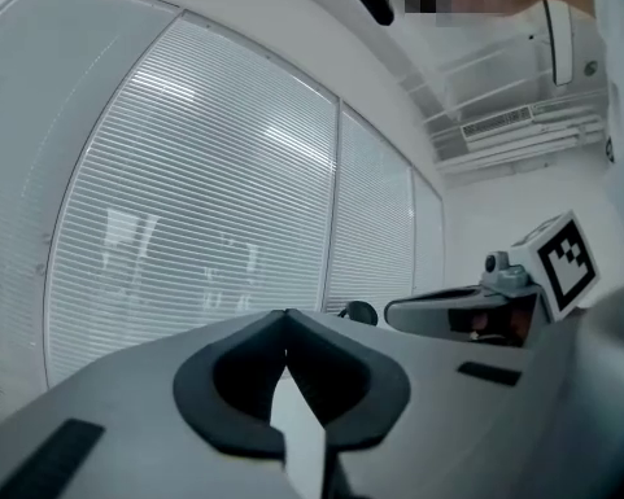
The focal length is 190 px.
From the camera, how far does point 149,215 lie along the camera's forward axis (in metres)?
0.481

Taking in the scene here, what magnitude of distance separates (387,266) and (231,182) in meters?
1.180

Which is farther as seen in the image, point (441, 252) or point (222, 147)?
point (441, 252)

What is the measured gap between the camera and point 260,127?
73.5 cm

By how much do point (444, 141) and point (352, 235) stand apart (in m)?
2.874

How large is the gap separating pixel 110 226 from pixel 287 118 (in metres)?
0.879

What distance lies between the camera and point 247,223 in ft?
2.327

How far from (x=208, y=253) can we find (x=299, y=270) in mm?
404

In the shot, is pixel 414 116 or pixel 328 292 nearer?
pixel 328 292

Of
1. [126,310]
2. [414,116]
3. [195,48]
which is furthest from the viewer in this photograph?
[414,116]

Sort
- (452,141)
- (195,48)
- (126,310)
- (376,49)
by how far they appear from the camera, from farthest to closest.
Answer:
(452,141) > (376,49) > (195,48) > (126,310)

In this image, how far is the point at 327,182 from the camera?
39.46 inches

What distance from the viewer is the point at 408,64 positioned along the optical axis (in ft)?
5.205

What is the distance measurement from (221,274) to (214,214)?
0.703 ft

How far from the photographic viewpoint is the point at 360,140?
122.3 centimetres

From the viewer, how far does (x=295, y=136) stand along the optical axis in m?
0.861

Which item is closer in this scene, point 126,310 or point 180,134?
point 126,310

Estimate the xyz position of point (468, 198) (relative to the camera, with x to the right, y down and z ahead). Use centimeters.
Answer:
(246.8, -70.0, 260.9)

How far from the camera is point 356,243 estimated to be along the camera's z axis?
1.145 m

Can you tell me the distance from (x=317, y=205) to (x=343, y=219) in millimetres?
195

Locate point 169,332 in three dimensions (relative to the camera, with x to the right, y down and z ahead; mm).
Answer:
(-449, 287, 523)

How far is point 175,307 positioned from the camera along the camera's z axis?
541 millimetres

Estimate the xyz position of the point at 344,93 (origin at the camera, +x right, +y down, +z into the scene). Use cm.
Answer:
(26.5, -110.1, 114.1)
